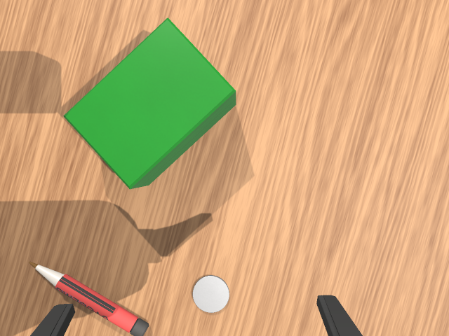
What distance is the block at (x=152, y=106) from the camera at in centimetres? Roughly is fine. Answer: Approximately 17 cm
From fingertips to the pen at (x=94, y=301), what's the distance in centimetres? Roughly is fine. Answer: Approximately 11 cm
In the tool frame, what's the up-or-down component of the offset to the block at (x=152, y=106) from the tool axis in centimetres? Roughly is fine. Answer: Up: 6 cm
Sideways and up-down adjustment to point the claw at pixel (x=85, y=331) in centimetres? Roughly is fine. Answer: Left: 8 cm, then down: 9 cm
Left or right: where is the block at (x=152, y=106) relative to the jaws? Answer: Left
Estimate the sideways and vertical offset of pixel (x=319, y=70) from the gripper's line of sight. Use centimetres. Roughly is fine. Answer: Right: 8 cm, then up: 7 cm
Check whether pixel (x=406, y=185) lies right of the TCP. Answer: Yep
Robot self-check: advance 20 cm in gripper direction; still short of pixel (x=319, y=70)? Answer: Nope
